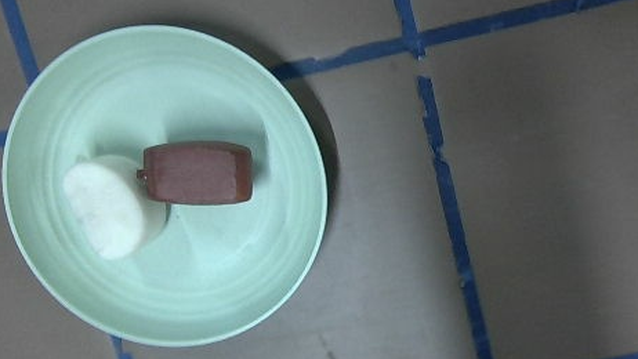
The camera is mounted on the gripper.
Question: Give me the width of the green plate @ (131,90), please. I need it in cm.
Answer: About 20.1 centimetres

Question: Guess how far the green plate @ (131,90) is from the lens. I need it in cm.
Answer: About 40.2 centimetres

